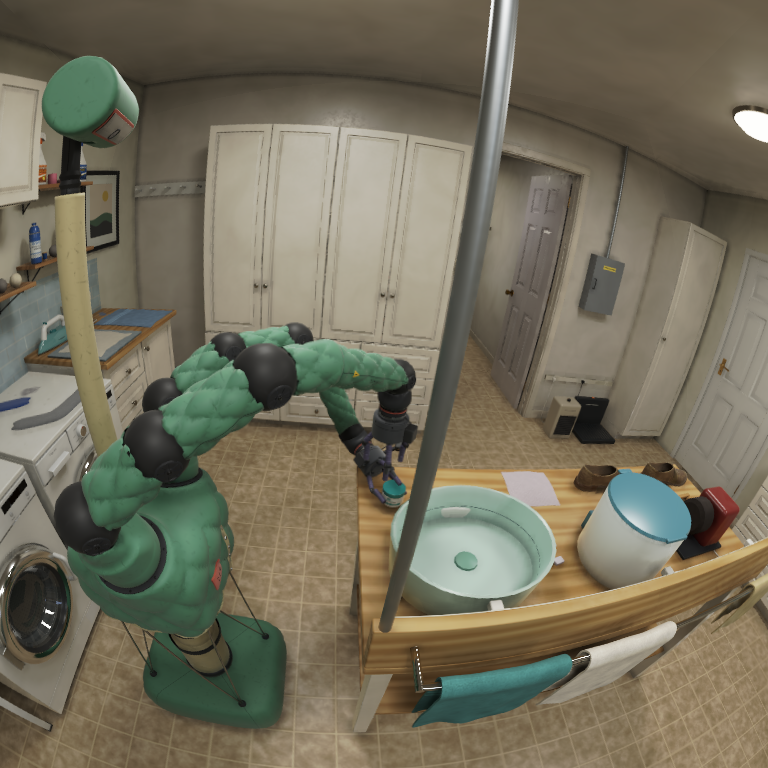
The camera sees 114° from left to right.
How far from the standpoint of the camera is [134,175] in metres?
2.117

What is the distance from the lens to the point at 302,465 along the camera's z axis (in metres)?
2.407

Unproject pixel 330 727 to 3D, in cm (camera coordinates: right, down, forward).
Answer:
(-19.9, 127.5, 101.9)

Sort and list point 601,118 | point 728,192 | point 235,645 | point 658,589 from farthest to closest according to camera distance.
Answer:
point 728,192 > point 601,118 > point 235,645 > point 658,589

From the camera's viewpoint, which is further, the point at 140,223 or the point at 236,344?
the point at 140,223

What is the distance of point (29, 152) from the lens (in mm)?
868

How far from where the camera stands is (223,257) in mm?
2141

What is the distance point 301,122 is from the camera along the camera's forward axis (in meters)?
2.123

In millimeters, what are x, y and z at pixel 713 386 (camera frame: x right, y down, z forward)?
(2875, 22, 2499)

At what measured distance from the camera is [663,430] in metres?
3.089

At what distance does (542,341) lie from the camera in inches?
119.69

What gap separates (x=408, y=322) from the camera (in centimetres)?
243.1

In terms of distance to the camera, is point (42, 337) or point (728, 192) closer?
point (42, 337)

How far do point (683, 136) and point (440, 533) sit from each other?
8.669 ft

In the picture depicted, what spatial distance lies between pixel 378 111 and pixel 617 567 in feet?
8.939

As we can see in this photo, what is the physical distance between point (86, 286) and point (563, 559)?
1218 mm

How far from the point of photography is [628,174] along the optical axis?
2.350 metres

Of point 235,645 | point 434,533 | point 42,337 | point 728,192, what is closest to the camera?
point 434,533

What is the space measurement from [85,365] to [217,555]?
0.483 m

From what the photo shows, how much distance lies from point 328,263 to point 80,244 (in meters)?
1.862

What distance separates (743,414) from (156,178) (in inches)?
191.59

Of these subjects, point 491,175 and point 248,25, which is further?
point 248,25

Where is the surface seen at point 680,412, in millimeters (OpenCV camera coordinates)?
(2795, 269, 2878)
